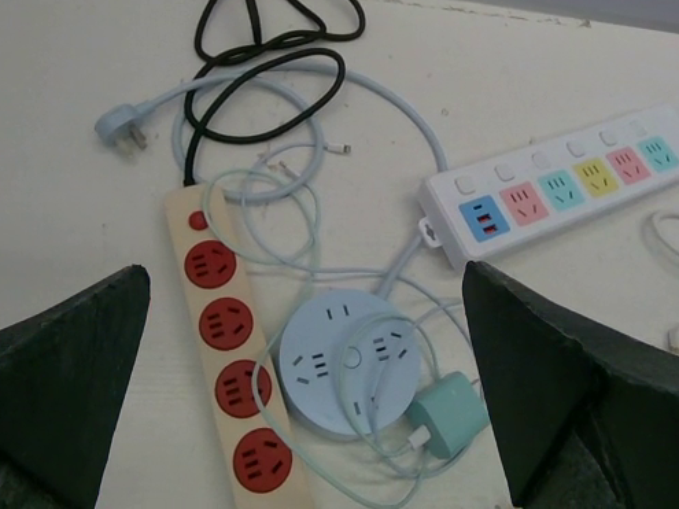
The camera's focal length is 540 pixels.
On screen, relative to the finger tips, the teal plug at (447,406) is lower.
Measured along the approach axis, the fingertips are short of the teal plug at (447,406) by 47 mm.
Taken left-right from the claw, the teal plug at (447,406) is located 84 mm to the right.
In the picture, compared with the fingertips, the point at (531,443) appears lower.
